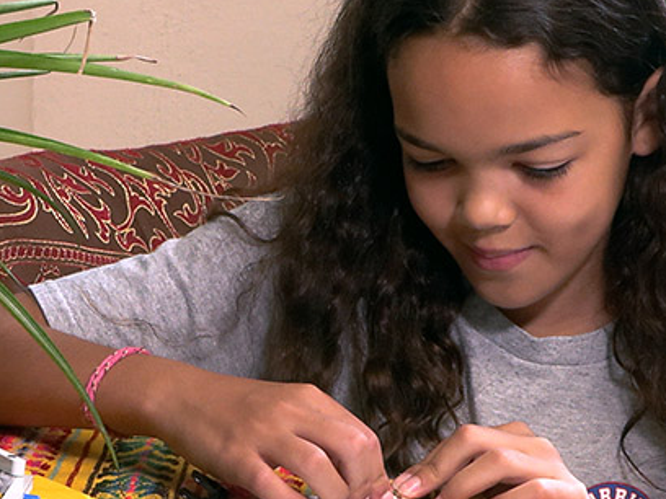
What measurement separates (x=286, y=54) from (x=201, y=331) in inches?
60.0

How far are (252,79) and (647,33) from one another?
5.40 ft

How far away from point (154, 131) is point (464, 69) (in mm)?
1804

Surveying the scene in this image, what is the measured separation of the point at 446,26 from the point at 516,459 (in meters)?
0.39

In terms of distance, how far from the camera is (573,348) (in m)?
1.29

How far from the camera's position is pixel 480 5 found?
111 cm

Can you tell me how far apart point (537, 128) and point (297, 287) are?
31cm

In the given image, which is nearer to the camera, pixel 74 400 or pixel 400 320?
pixel 74 400

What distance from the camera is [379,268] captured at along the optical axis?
4.23 feet

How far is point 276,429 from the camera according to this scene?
0.88 meters

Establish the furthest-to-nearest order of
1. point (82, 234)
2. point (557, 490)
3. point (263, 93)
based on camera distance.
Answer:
point (263, 93)
point (82, 234)
point (557, 490)

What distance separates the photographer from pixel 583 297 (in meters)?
1.31

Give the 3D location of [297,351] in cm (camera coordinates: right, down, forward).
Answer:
(-3, 10, 129)

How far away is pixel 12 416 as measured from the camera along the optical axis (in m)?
0.98

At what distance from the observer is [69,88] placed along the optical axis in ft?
9.15

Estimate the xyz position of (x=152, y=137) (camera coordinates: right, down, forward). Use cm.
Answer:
(-37, -23, 283)

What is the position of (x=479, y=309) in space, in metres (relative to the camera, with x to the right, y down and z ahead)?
(0.14, 0.06, 1.33)

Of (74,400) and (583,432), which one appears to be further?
(583,432)

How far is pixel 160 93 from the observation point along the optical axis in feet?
9.18

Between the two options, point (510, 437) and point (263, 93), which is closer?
point (510, 437)

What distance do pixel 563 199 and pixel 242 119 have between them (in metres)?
1.77

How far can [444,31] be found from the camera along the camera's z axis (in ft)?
3.64

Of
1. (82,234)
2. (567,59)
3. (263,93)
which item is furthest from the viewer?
(263,93)
